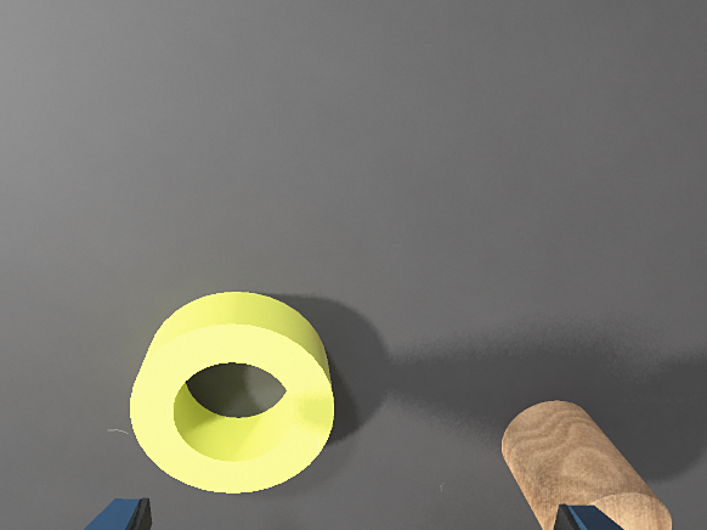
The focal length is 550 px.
* **the cylinder left or right of hand:** right
* **lateral move to align with the roll of tape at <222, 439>:** 3.4 centimetres left
* **the surface at <137, 461> lateral side vs the fingertips:** left
* **L/R of the surface at <173, 82> w.r.t. gripper:** left
* **L/R offset from the fingertips to the surface at <294, 345>:** 1.3 centimetres left
* **Gripper-view vertical move to the surface at <173, 82>:** up
* **the cylinder forward separation from the gripper tips along the tool axis:** 3.1 centimetres
* **the roll of tape forward offset from the gripper tips along the tool axis:** 4.5 centimetres
